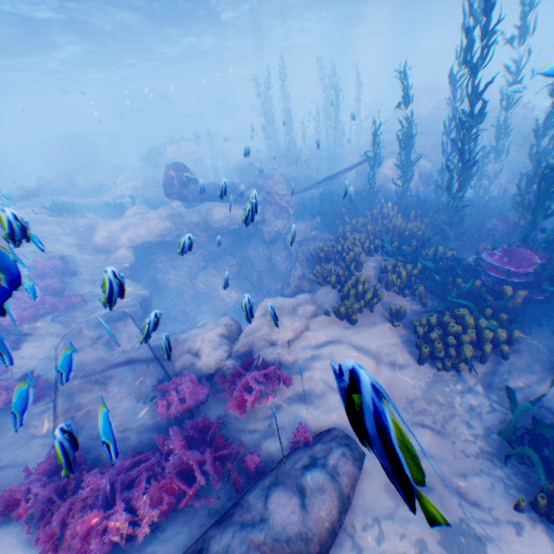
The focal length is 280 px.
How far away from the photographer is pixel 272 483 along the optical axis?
4.12 meters

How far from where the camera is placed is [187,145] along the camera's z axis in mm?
29438

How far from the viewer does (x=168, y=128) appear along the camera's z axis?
1922 inches

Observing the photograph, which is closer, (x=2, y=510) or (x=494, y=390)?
(x=2, y=510)

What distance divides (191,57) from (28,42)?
20.4m

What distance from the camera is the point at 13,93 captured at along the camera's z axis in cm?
4466

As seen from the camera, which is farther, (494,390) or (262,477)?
(494,390)

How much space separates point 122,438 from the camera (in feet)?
17.4

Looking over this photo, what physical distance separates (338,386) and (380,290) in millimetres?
6109

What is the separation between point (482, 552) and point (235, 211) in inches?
573

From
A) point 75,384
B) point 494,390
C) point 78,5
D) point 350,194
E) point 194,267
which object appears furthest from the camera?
point 78,5

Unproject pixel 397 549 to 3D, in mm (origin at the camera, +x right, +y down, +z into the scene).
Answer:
(1601, 3609, 3672)

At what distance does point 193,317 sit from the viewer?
16141 millimetres

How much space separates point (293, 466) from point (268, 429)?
100 centimetres

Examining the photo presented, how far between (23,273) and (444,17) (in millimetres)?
56690

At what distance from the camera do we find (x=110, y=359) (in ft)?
21.7

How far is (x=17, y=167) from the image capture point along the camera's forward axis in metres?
42.9

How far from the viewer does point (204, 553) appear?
338 centimetres

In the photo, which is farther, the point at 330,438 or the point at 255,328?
the point at 255,328

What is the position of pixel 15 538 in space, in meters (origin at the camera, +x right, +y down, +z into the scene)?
(-3.86, 3.86, 4.09)

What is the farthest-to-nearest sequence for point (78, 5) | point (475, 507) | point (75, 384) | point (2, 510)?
point (78, 5)
point (75, 384)
point (2, 510)
point (475, 507)

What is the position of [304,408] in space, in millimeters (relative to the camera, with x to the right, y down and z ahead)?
(537, 2582, 5453)

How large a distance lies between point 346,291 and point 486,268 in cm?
327
